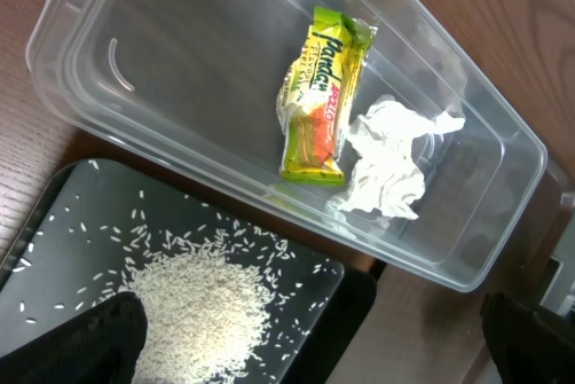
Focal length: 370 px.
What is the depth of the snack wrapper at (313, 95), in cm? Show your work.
Actual size ~ 5.1 cm
Edges: (281, 89), (351, 103)
Size in pixels = sqrt((351 - 281)**2 + (103 - 89)**2) = 71 px
Depth = focal length * actual size / size in pixels = 370 * 5.1 / 71 = 26.6 cm
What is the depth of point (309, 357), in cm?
36.6
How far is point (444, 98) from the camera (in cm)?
30.4
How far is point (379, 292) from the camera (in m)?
0.399
